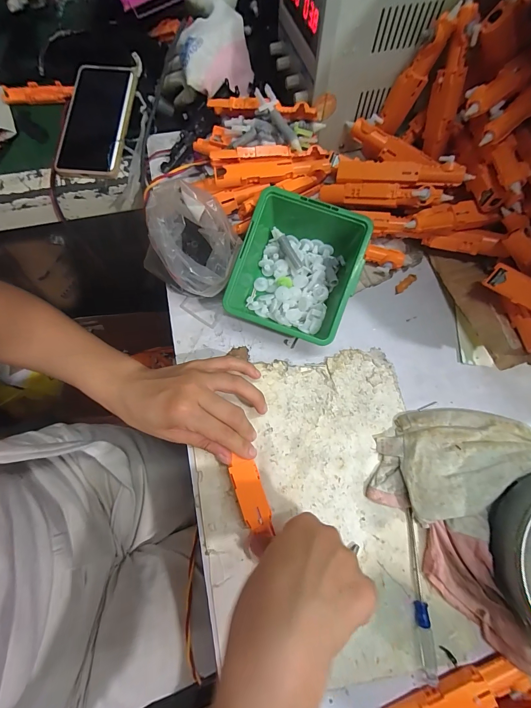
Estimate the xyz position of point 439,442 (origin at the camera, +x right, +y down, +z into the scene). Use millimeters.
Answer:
(160, 82, 289)

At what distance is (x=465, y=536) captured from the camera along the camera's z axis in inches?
10.34

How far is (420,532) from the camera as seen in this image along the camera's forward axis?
0.285 metres

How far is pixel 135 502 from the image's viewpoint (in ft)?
1.268

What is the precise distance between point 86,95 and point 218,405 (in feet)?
1.637

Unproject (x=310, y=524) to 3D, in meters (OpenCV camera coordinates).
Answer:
(0.032, 0.121, 0.222)

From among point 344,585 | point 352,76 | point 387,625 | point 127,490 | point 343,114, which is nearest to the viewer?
point 344,585

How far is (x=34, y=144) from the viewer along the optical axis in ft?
1.391

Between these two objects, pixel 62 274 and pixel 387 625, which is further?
pixel 62 274

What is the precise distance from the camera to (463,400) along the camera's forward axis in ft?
1.034

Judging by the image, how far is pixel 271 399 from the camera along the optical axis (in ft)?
1.024

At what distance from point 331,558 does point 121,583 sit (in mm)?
291

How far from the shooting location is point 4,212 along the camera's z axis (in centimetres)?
39.6

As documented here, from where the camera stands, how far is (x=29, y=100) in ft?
1.440

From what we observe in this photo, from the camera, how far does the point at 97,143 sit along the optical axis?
1.576ft

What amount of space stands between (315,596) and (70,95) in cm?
63.8

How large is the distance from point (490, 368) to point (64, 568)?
18.31 inches

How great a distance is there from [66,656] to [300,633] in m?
0.307

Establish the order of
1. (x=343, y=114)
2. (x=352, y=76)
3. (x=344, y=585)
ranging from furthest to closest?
(x=343, y=114)
(x=352, y=76)
(x=344, y=585)

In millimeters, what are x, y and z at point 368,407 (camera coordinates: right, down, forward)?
(102, 54, 311)

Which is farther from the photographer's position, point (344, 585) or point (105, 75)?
point (105, 75)

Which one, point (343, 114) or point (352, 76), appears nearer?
point (352, 76)

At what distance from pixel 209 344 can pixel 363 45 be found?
305 mm
